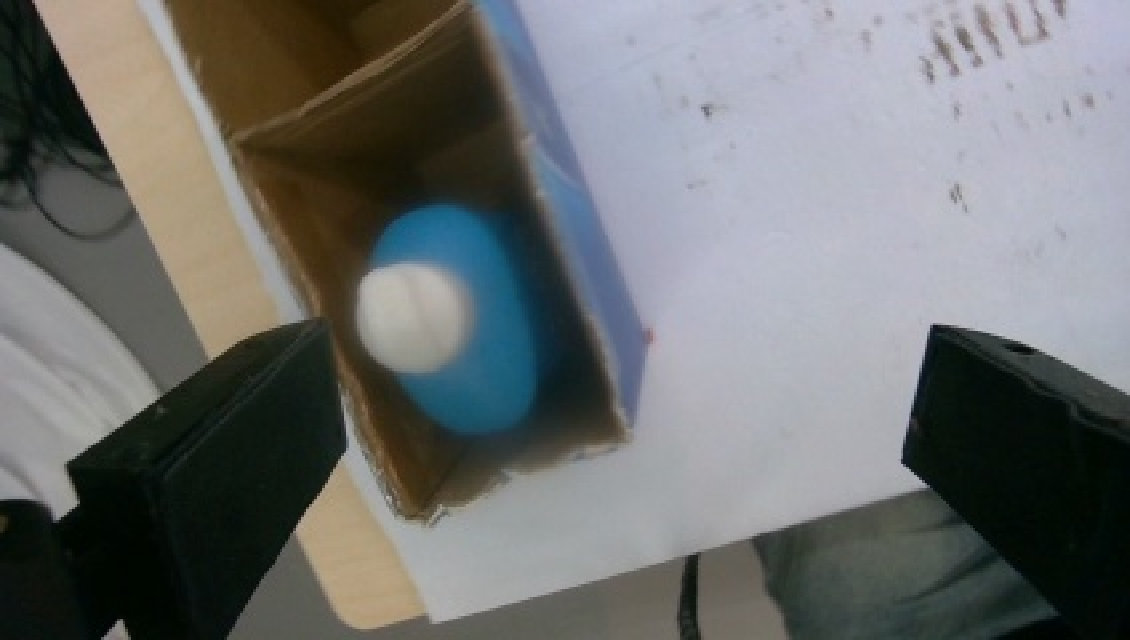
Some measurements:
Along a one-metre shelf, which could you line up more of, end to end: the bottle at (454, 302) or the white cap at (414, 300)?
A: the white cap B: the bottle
A: the white cap
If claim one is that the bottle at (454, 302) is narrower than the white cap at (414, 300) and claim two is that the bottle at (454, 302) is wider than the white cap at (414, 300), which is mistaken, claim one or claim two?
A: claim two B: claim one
B: claim one
